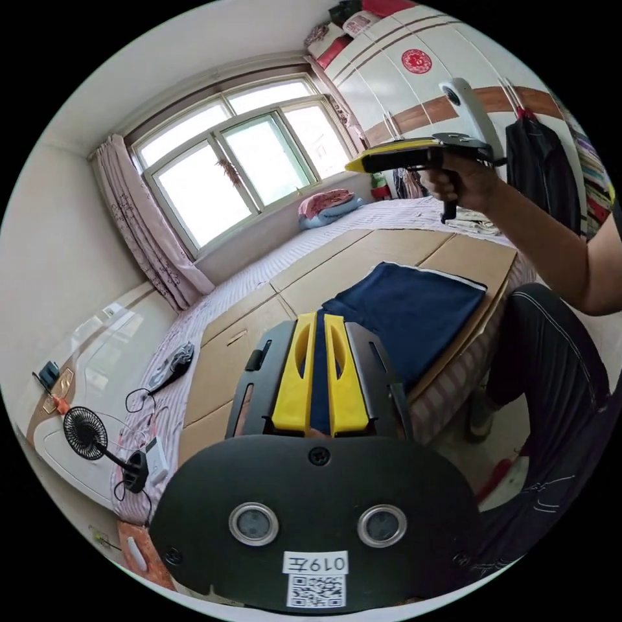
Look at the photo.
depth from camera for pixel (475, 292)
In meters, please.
Pixel (475, 292) sits about 0.46 meters away.
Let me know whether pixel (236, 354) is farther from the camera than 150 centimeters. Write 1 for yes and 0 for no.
0
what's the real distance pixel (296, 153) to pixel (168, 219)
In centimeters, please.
About 298 centimeters, straight-line.
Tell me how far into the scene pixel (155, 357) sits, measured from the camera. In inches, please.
I'd say 62 inches.
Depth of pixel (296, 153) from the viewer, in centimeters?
The depth is 302 centimeters.
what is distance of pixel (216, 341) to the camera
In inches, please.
47 inches.
